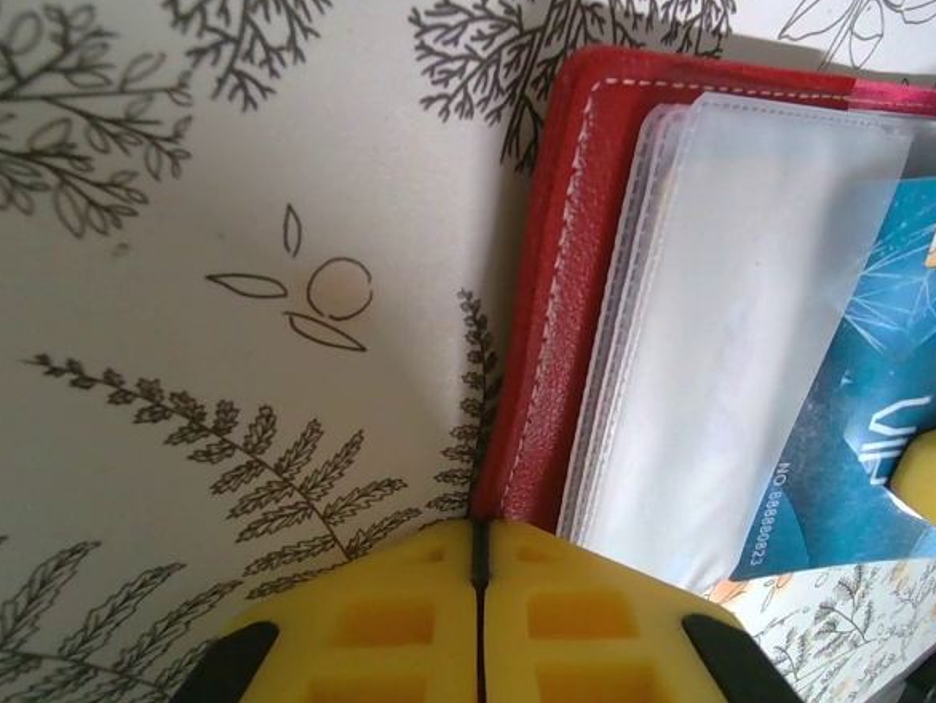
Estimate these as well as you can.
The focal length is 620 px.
For alignment with the red card holder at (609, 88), what lateral step should the arm take in millimetres?

13 mm to the right

In the gripper's camera frame: up or down to point at the red card holder?

Up

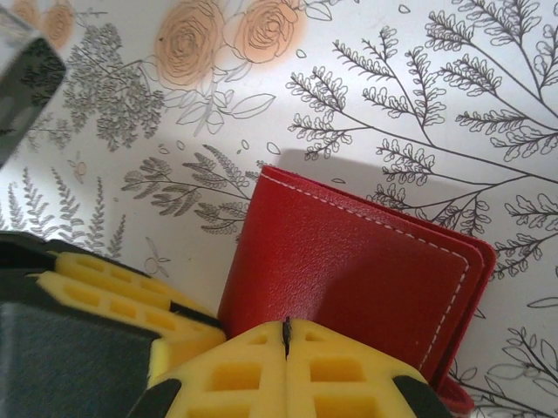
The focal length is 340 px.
For alignment with the red wallet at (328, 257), what lateral step should the arm take in millimetres?

13 mm to the right

In the gripper's camera frame: up or down to point at the red wallet?

Up

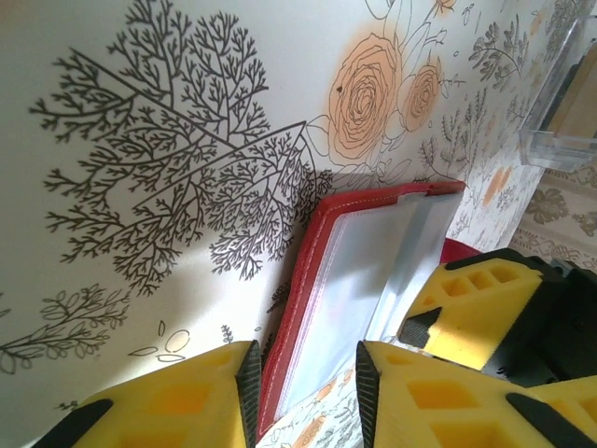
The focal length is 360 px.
For alignment with the red card holder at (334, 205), what lateral step should the arm take in millimetres?

8 mm to the right

In the gripper's camera frame: up or down to point at the red card holder?

Up

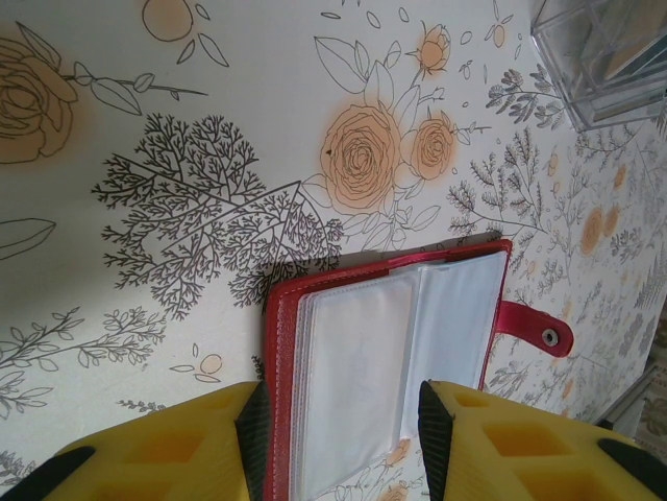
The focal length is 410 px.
For alignment with the red wallet, what lateral step should the arm take in millimetres?

6 mm to the right

